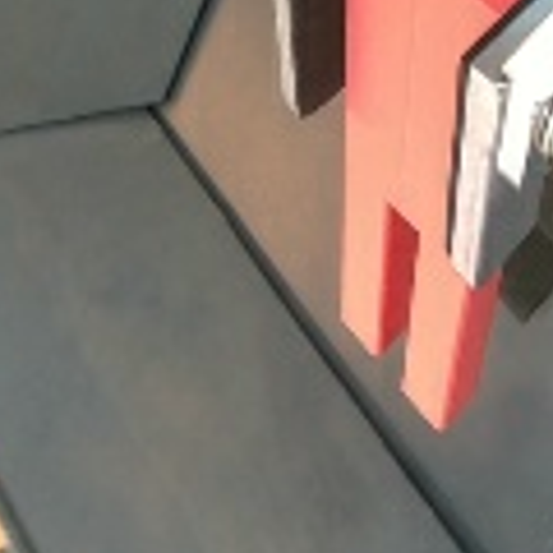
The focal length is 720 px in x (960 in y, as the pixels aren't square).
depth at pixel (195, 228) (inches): 21
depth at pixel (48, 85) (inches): 22
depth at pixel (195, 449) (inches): 19
